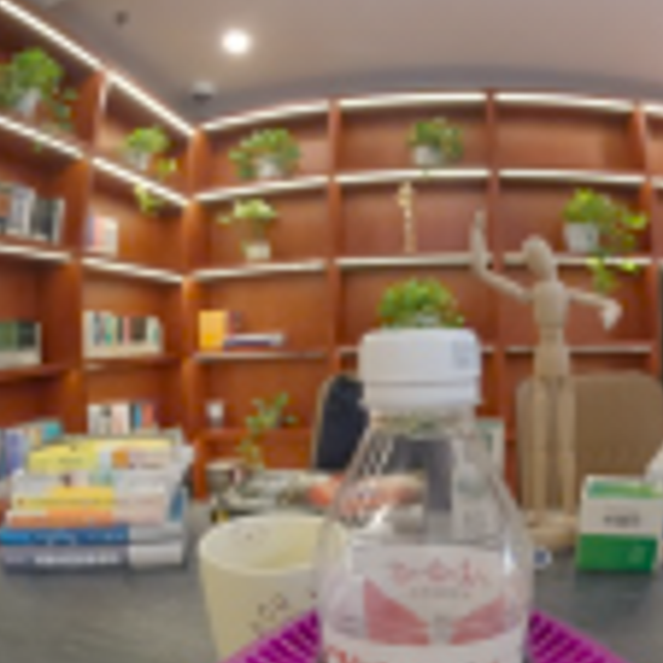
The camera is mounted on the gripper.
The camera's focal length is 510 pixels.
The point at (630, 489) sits 41 cm from the camera.
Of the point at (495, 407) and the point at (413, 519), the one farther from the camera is the point at (495, 407).
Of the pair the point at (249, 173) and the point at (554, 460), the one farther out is the point at (249, 173).
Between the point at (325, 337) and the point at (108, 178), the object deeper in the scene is the point at (325, 337).
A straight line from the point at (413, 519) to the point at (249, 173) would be 270 cm long.
